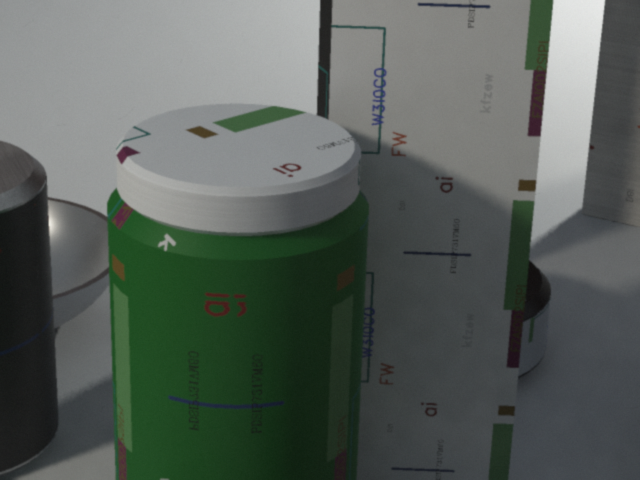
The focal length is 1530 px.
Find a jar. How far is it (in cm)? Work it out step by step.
Location: (237, 296)
Opposite edges: (110, 292), (364, 292)
Span in pixels = 364 − 110 = 254 px
True span ≈ 7.7 cm
Depth = focal length × true span ÷ span in pixels = 1530 × 7.7 ÷ 254 = 46.4 cm
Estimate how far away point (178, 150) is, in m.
0.450
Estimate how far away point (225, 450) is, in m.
0.456
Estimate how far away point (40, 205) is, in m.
0.533
